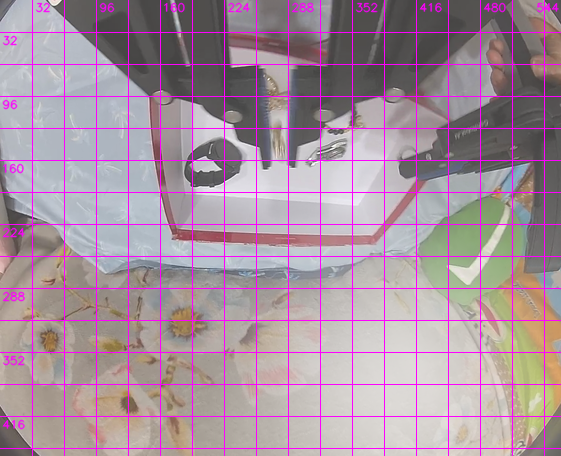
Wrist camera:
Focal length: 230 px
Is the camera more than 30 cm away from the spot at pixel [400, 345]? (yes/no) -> Yes
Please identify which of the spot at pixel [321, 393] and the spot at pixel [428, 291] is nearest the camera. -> The spot at pixel [321, 393]
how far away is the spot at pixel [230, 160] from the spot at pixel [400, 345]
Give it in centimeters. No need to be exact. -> 48 cm
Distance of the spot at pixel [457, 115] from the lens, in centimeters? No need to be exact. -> 26 cm
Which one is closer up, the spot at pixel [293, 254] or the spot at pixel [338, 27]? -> The spot at pixel [338, 27]
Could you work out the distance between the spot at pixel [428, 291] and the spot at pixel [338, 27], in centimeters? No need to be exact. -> 67 cm
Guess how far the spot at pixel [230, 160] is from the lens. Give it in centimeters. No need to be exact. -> 27 cm
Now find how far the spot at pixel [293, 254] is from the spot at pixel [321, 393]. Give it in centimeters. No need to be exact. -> 26 cm
